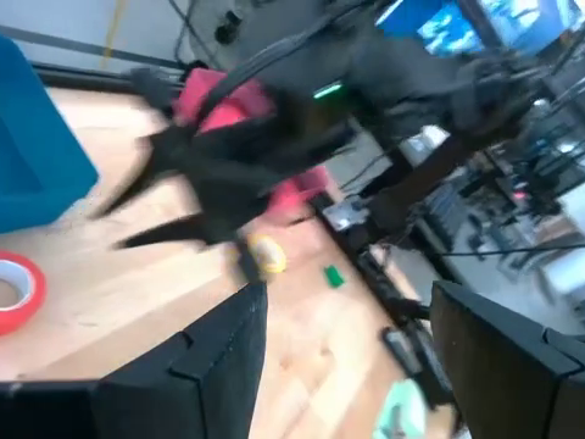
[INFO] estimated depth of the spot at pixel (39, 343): 0.319 m.
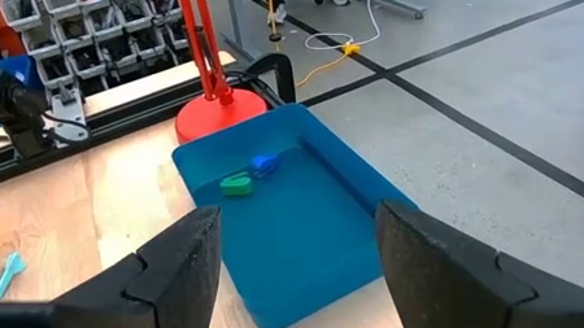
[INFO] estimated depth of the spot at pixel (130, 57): 2.299 m.
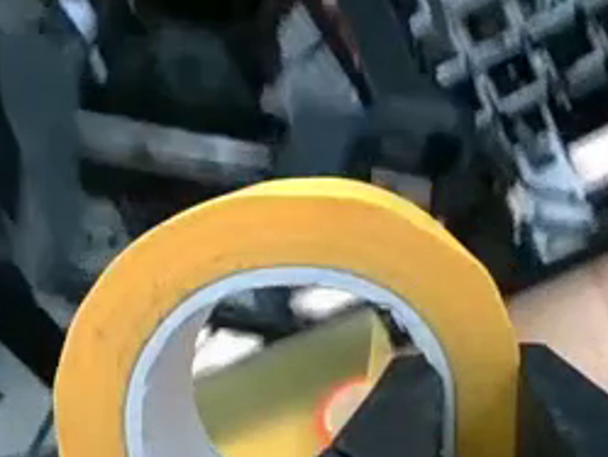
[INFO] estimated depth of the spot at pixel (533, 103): 2.318 m.
